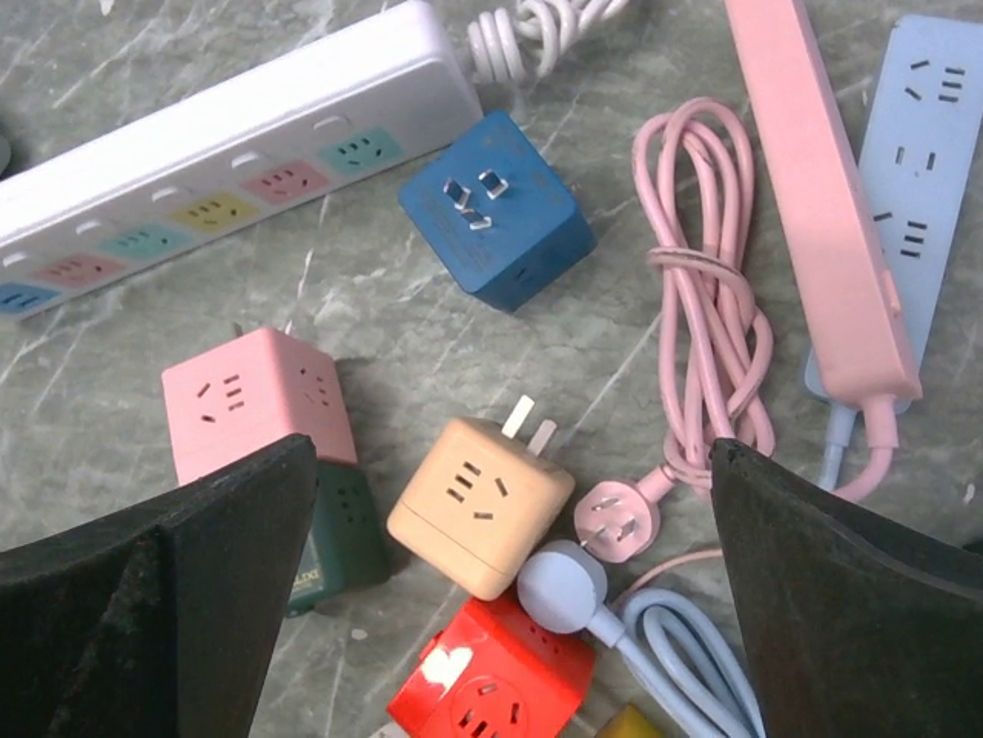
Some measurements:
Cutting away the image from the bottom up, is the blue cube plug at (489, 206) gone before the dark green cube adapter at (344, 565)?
no

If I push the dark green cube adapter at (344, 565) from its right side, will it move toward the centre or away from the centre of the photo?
away from the centre

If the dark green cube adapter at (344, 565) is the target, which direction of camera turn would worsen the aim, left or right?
right

